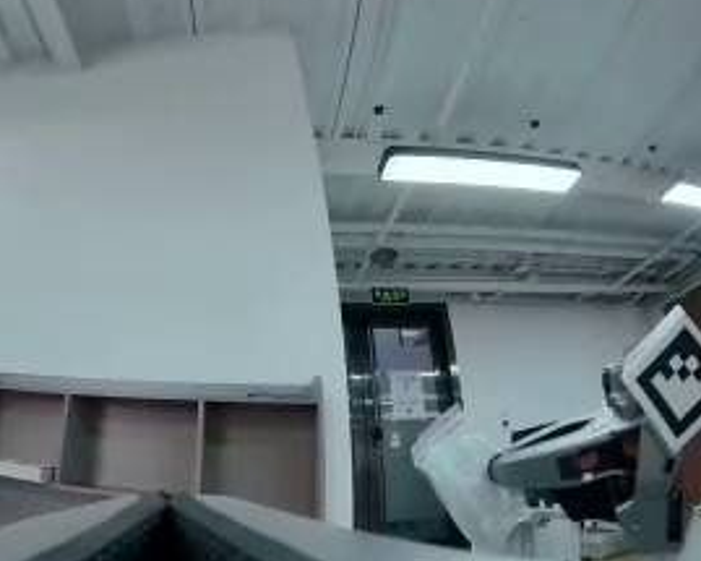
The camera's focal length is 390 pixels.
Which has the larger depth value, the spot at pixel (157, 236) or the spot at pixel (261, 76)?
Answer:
The spot at pixel (261, 76).
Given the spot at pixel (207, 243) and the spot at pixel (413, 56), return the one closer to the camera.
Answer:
The spot at pixel (207, 243).
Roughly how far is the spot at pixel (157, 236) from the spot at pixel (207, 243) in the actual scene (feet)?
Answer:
Approximately 0.5 ft.
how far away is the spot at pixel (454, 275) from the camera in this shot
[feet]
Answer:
Approximately 13.9 ft.
